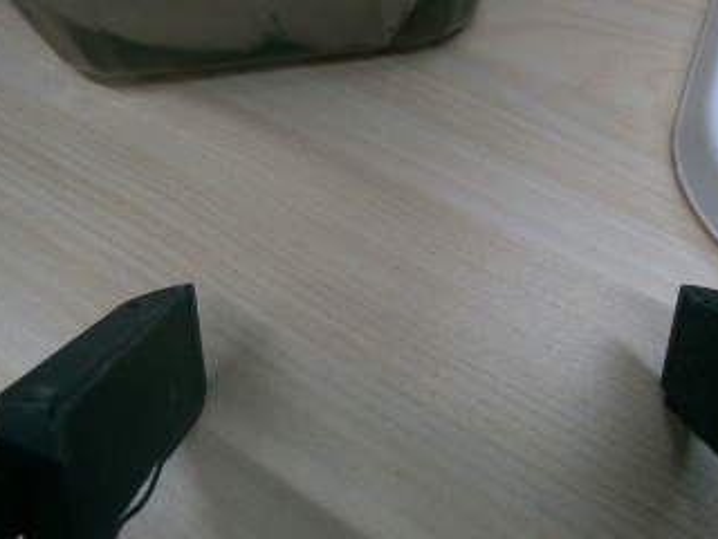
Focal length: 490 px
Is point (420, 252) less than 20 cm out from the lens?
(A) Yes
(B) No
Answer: (A) Yes
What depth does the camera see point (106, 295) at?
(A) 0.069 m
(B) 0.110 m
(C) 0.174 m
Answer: (B) 0.110 m
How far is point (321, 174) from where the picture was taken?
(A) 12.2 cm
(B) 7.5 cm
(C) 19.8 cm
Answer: (A) 12.2 cm
